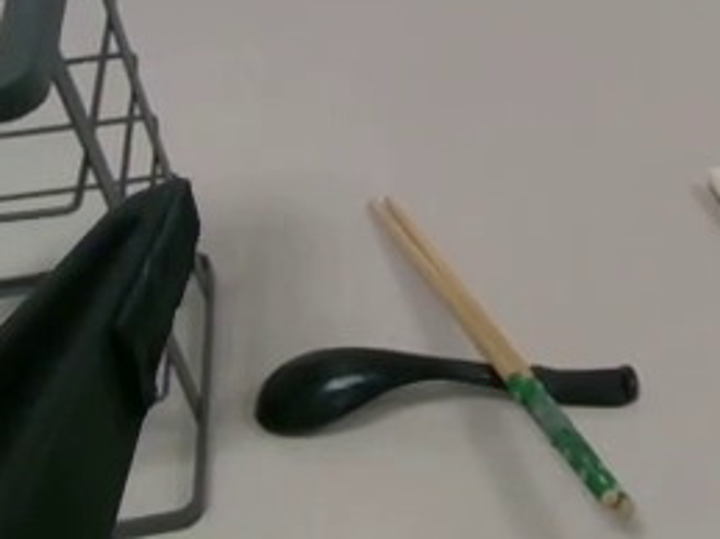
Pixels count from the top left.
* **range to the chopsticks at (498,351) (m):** 0.383
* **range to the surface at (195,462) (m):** 0.380
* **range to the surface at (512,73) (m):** 0.597
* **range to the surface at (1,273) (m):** 0.490
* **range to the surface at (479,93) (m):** 0.583
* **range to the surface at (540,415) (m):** 0.351
